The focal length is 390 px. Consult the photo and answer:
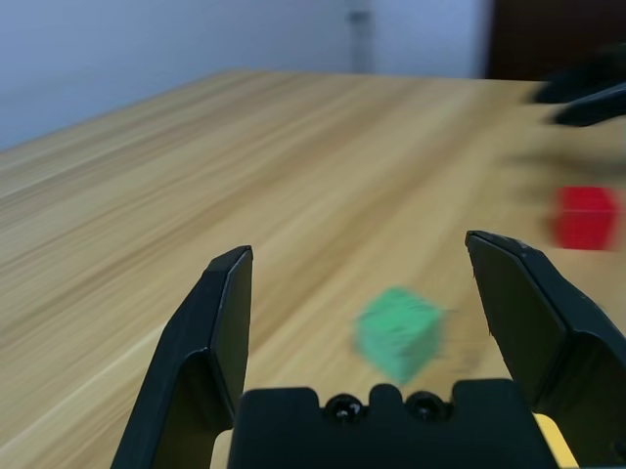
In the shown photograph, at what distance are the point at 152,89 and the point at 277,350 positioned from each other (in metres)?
0.864

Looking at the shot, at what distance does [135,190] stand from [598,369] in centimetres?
56.2

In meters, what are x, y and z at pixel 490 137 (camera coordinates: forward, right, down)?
(0.542, 0.249, -0.140)

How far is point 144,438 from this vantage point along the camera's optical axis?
0.206ft

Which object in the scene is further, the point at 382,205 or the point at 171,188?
the point at 171,188

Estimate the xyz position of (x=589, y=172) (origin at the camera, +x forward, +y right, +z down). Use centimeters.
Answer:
(43.3, 31.1, -7.2)

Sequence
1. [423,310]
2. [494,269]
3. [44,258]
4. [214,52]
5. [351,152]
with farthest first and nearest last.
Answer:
[214,52] → [351,152] → [44,258] → [423,310] → [494,269]

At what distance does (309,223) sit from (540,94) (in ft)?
0.907

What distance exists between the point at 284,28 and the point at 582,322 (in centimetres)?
135.2

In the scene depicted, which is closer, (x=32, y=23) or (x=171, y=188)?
(x=171, y=188)

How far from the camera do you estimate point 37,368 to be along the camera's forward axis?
28.8cm

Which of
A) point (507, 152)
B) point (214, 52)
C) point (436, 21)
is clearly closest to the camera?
point (507, 152)

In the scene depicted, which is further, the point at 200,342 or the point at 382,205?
the point at 382,205

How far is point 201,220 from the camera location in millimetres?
457

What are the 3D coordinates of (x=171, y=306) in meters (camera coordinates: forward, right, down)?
(0.334, -0.123, 0.061)

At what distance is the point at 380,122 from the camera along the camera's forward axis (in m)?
0.647

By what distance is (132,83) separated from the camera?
2.921ft

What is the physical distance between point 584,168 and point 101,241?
55.9 centimetres

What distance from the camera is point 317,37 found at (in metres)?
1.375

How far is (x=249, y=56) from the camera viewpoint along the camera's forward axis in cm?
114.5

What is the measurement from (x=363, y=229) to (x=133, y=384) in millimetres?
251

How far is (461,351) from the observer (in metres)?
0.269

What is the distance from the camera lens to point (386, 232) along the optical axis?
0.396 metres
